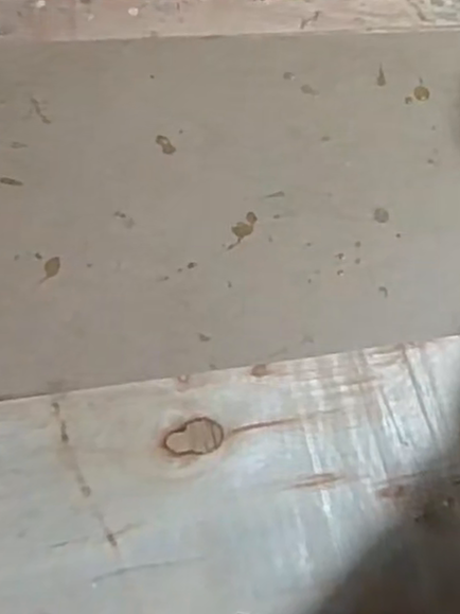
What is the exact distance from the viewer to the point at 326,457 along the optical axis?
0.500 meters

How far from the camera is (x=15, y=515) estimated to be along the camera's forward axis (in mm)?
468

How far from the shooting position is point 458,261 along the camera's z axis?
1.826ft

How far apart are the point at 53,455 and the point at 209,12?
1.277ft

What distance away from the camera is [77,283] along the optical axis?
530 mm

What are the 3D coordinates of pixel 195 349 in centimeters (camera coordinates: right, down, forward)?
(-2.6, 2.7, 53.0)

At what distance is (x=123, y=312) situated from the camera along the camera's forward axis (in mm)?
530

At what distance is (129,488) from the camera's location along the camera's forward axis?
1.580ft

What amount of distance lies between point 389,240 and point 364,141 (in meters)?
0.088

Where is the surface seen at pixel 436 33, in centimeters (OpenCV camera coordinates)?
(18.6, -24.7, 61.3)

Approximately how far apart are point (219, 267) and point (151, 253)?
0.176 feet

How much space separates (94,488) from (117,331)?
0.108 m

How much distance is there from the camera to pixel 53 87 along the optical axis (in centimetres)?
56.5

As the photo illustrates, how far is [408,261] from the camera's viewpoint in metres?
0.556

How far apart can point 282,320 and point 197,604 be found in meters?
0.191

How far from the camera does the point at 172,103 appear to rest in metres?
0.571

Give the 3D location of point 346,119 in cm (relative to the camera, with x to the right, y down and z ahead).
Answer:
(9.8, -16.0, 58.4)

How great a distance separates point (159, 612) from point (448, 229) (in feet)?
1.108
